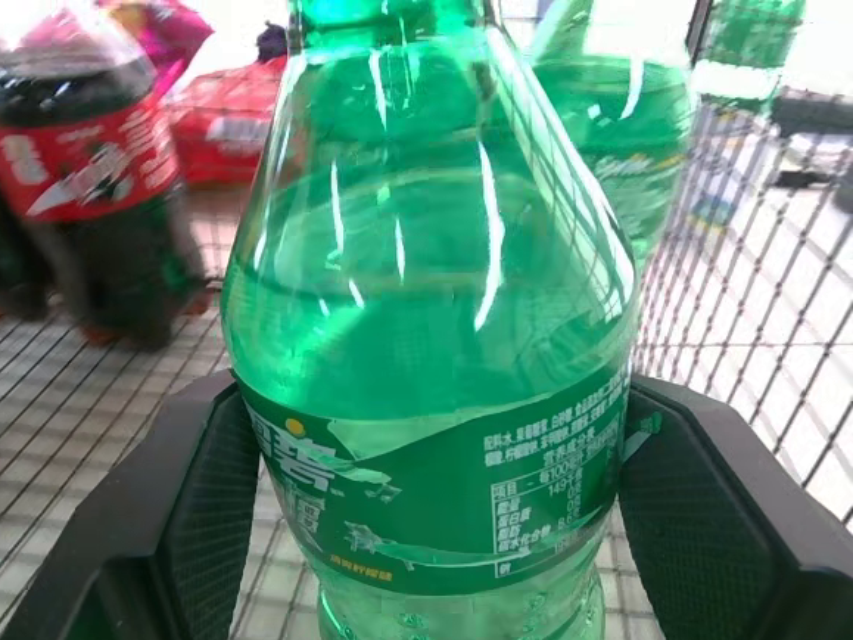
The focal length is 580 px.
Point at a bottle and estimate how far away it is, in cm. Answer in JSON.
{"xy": [464, 497], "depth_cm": 6.9}
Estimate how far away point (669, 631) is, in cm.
7.4
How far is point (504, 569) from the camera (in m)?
0.077
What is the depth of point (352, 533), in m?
0.076
